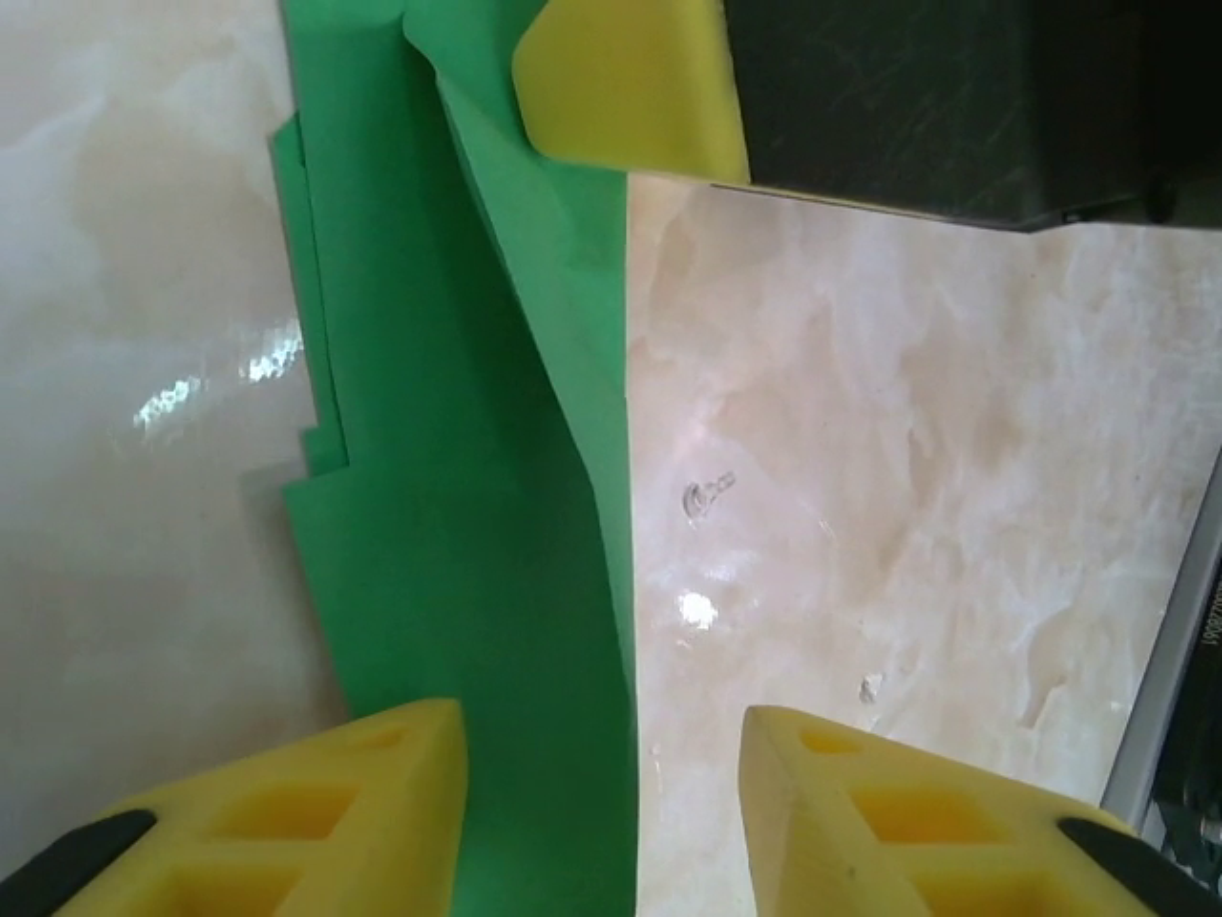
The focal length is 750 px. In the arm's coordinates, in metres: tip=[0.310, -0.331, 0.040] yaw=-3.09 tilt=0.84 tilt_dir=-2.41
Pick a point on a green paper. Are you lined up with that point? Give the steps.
Green paper: at (451, 549)
Spot straight below the gripper: (529, 709)
Offset right in the picture ≈ -0.010 m
Offset up in the picture ≈ 0.023 m
Picture right, in the arm's axes = (cos(yaw), sin(yaw)) = (cos(-3.09), sin(-3.09)) = (-0.999, -0.052)
Picture up, in the arm's axes = (-sin(yaw), cos(yaw)) = (0.052, -0.999)
Move = offset right · picture right + offset up · picture up = -0.010 · (-0.999, -0.052) + 0.023 · (0.052, -0.999) = (0.011, -0.022) m
New position = tip + move = (0.310, -0.331) + (0.011, -0.022) = (0.321, -0.353) m
Length of the move = √(0.011² + (-0.022)²) = 0.025 m
Lined up (within 0.02 m)? 0.025 ≥ 0.02, so no
